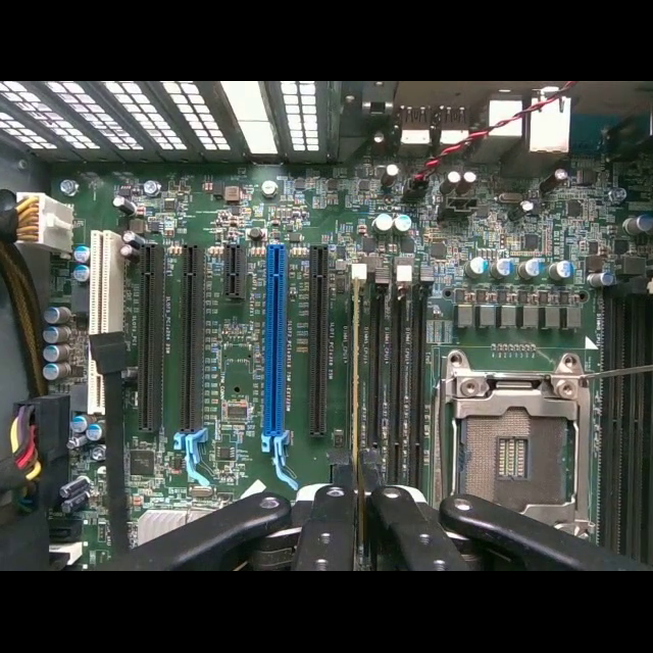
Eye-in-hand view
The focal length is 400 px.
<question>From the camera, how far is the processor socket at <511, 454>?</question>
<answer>Roughly 194 millimeters.</answer>
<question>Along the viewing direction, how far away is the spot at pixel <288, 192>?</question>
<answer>Roughly 199 millimeters.</answer>
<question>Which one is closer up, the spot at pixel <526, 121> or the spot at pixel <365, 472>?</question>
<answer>The spot at pixel <365, 472>.</answer>
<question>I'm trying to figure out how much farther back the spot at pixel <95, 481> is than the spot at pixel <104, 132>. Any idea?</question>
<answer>Roughly 29 millimeters.</answer>
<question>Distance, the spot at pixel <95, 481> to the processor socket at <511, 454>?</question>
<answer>Roughly 207 millimeters.</answer>
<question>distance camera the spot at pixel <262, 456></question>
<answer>Roughly 199 millimeters.</answer>
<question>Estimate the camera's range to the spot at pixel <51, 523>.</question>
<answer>Roughly 197 millimeters.</answer>
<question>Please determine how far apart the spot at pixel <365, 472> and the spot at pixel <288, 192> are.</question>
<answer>Roughly 137 millimeters.</answer>
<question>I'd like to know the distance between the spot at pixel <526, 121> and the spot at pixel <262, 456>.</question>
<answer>Roughly 193 millimeters.</answer>
